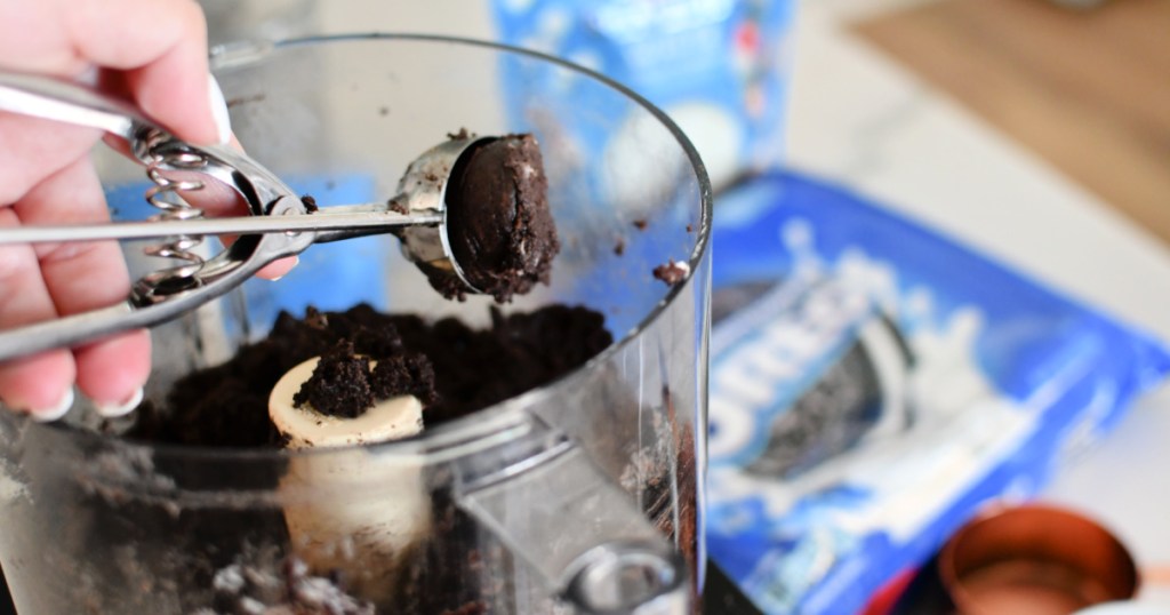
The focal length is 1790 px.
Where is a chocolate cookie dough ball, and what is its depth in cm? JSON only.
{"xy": [502, 217], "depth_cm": 39.8}
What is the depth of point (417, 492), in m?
0.333
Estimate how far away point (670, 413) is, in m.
0.374
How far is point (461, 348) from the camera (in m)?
0.451
